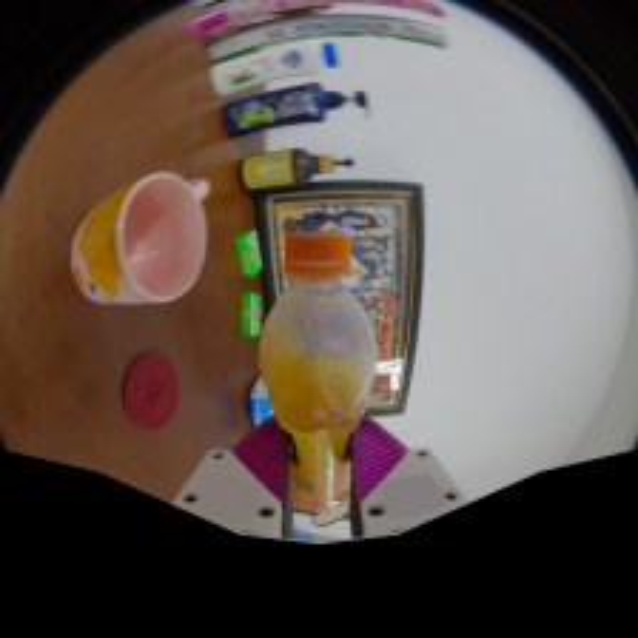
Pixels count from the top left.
Operator: The round pink cup at (138, 240) vs the spot at pixel (215, 192), which is nearer the lens?
Robot: round pink cup at (138, 240)
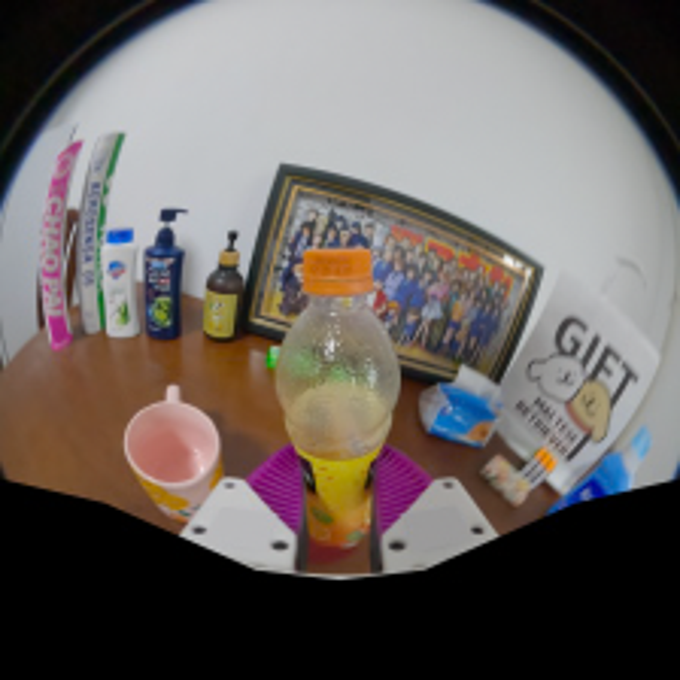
Operator: The pink cup at (171, 453) vs the spot at pixel (286, 305), which is nearer the lens?
Robot: pink cup at (171, 453)
